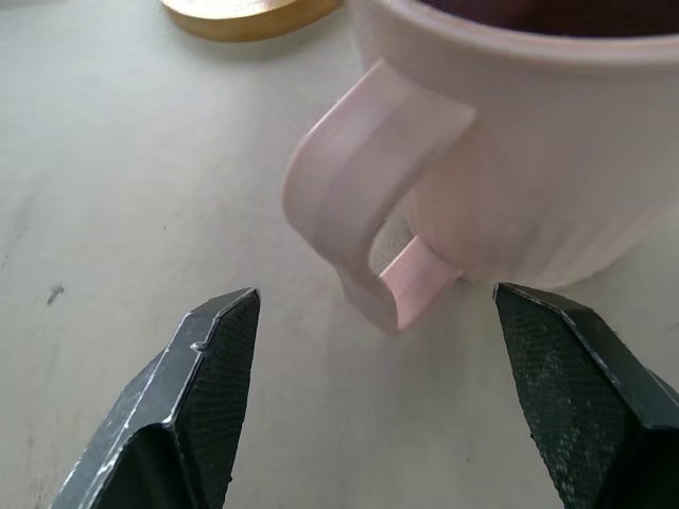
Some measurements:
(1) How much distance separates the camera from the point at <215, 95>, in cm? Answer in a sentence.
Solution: The depth of the point at <215, 95> is 17.7 cm.
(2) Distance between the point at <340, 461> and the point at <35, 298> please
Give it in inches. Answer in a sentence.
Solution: The Euclidean distance from the point at <340, 461> to the point at <35, 298> measures 5.1 in.
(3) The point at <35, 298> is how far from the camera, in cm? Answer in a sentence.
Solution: From the lens, the point at <35, 298> is about 15.6 cm away.
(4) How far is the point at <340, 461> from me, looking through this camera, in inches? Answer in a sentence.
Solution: In camera coordinates, the point at <340, 461> has a depth of 4.4 in.
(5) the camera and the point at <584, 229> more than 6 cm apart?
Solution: Yes.
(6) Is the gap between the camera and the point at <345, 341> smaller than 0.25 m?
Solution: Yes.
